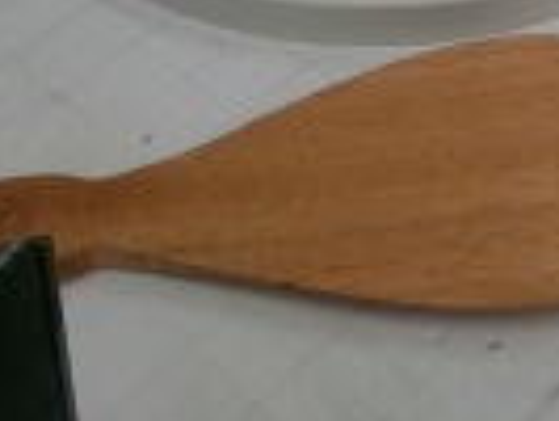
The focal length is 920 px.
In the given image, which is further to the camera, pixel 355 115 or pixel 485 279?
pixel 355 115

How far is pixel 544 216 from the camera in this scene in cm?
17.9

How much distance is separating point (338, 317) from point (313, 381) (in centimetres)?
1.4

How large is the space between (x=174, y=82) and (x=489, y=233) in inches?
3.53

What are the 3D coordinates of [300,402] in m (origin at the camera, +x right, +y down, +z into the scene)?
(0.004, 0.035, 0.170)

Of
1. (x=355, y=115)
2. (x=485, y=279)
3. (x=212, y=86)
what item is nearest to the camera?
(x=485, y=279)

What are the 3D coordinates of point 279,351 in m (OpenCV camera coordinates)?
(0.001, 0.027, 0.177)

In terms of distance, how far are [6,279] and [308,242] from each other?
0.104m

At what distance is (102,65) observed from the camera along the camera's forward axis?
0.234 metres

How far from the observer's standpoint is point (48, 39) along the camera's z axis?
243 mm

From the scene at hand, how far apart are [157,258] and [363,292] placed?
0.042 meters

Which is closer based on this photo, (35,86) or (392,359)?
(392,359)

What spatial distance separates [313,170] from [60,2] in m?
0.097

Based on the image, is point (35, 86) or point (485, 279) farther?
point (35, 86)

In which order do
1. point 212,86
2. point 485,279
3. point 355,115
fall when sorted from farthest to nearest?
point 212,86 > point 355,115 > point 485,279

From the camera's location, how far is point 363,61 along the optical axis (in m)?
0.224

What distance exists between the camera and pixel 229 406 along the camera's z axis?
172 millimetres

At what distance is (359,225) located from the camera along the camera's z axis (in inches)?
7.28

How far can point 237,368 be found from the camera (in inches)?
6.94

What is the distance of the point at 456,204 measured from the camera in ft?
0.605

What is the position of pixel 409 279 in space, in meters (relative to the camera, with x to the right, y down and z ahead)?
(0.026, 0.013, 0.175)

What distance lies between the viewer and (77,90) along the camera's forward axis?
0.230 meters
